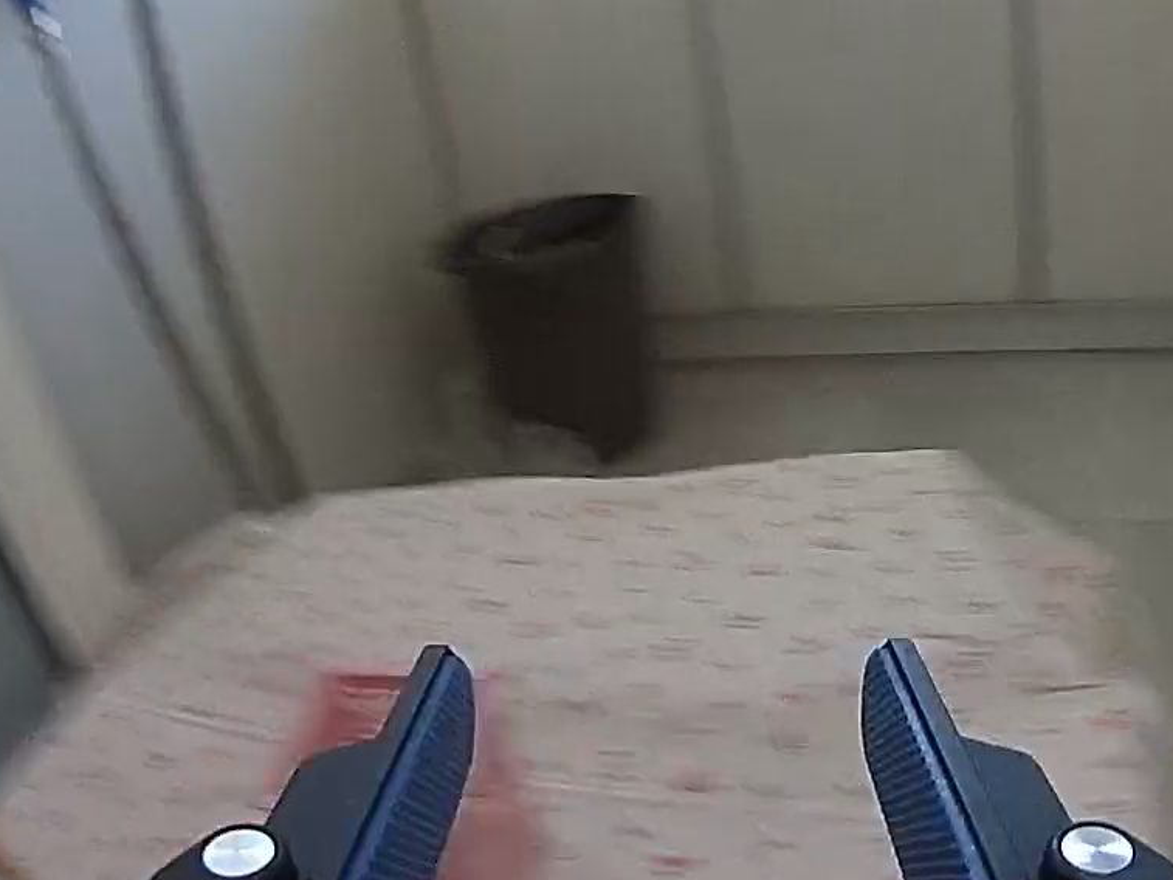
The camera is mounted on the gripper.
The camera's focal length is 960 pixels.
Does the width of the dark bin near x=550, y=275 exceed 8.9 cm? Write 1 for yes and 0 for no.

1

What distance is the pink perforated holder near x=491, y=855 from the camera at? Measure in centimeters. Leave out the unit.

37.1

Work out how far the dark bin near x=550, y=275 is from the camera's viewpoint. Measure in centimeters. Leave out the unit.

106.2

